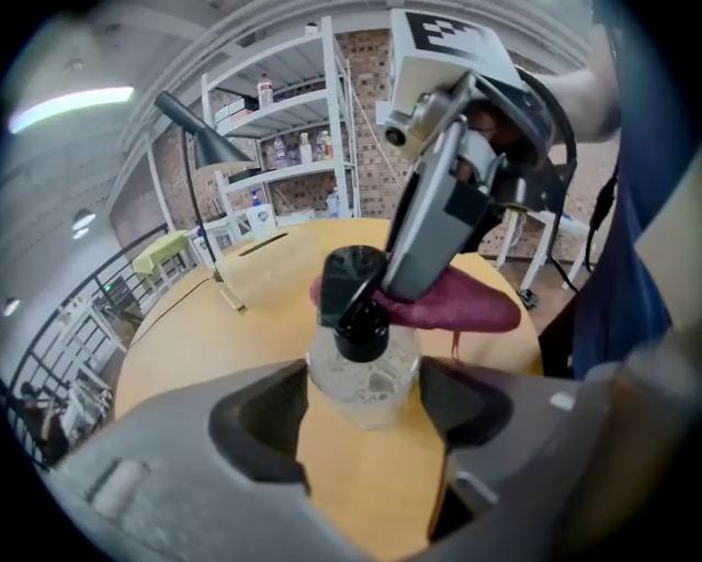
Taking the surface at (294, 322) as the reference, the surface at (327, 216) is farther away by 90.8 cm.
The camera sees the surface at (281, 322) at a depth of 24.9 cm.
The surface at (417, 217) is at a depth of 8.4 cm.
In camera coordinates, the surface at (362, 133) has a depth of 107.1 cm.
